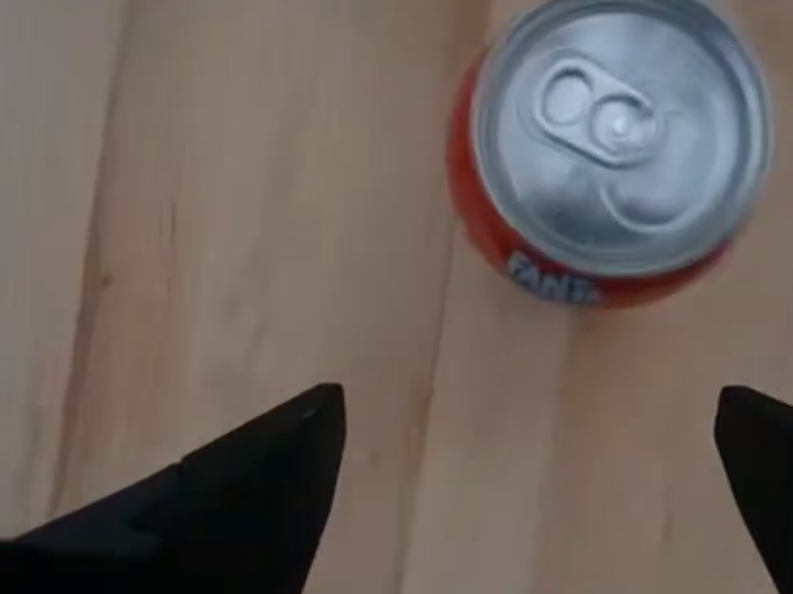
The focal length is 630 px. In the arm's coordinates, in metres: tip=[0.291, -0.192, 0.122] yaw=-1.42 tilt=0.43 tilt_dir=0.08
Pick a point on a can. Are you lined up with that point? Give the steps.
Can: pixel (612, 146)
Spot straight below the gripper: (497, 387)
Offset right in the image ≈ 0.015 m
Offset up in the image ≈ 0.049 m
Image right, in the arm's axes = (cos(yaw), sin(yaw)) = (cos(-1.42), sin(-1.42)) = (0.150, -0.989)
Image up, in the arm's axes = (-sin(yaw), cos(yaw)) = (0.989, 0.150)
Move = offset right * image right + offset up * image up = 0.015 * (0.150, -0.989) + 0.049 * (0.989, 0.150) = (0.051, -0.007) m
Target = tip + move = (0.291, -0.192) + (0.051, -0.007) = (0.342, -0.199) m
Distance to move = sqrt(0.051^2 + (-0.007)^2) = 0.051 m
Lined up (within 0.02 m)? 0.051 >= 0.02, so no
